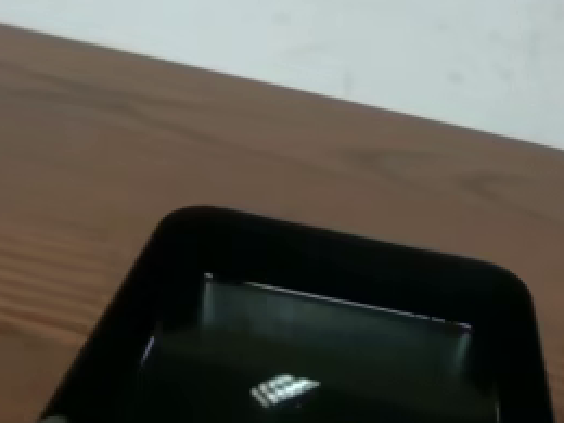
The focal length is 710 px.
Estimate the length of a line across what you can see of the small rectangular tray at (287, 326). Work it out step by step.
Real size ≈ 19.3 cm
Opposite edges: (53, 401), (549, 405)
Apparent size = √((549 - 53)² + (405 - 401)²) = 496 px
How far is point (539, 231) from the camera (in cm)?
48.9
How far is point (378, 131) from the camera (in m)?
0.574
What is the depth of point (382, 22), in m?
0.554
